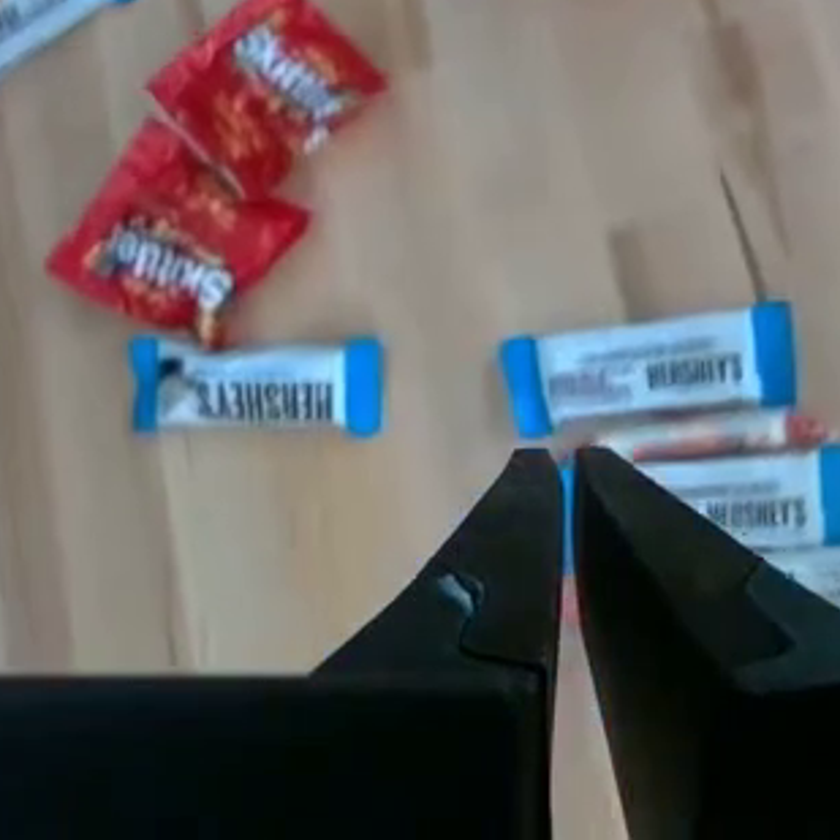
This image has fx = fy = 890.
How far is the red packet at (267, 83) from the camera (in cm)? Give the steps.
Physical size ~ 6.9 cm
Edge pixels: (197, 147), (332, 25)
Size in pixels = sqrt((332 - 197)**2 + (147 - 25)**2) = 182 px
Depth = focal length * physical size / size in pixels = 890 * 6.9 / 182 = 33.7 cm
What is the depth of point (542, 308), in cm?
31.1
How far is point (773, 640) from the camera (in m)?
0.063
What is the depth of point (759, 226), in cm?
30.3
